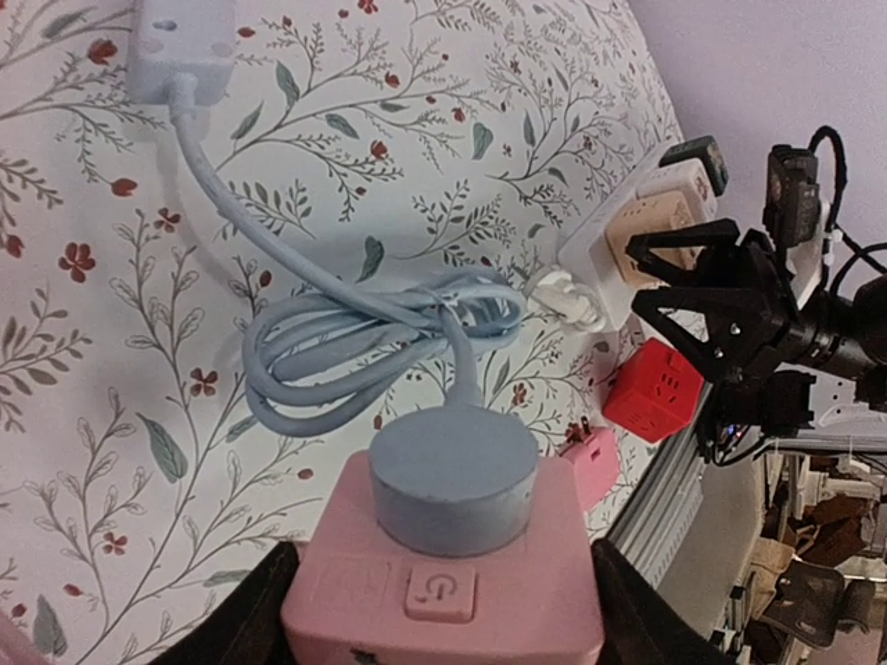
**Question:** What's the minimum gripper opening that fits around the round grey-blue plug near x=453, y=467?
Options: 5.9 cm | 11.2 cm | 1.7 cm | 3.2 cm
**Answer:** 3.2 cm

